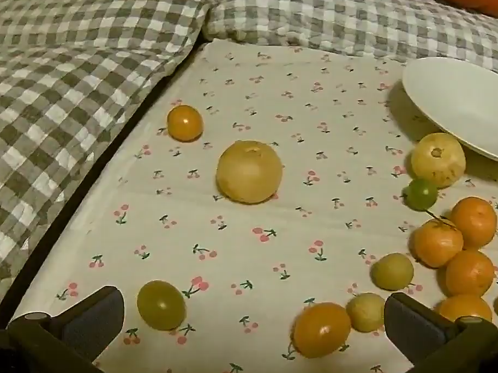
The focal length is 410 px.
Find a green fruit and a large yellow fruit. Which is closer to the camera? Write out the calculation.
Green fruit: at (160, 305), depth ≈ 23.3 cm
Large yellow fruit: at (249, 172), depth ≈ 30.1 cm
Compare the depths: 23.3 < 30.1
Closer to the camera: green fruit
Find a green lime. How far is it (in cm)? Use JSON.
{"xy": [420, 195], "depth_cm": 31.8}
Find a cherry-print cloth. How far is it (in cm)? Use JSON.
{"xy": [266, 241], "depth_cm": 29.6}
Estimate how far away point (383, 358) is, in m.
0.234
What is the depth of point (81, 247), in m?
0.280
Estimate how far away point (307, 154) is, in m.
0.367
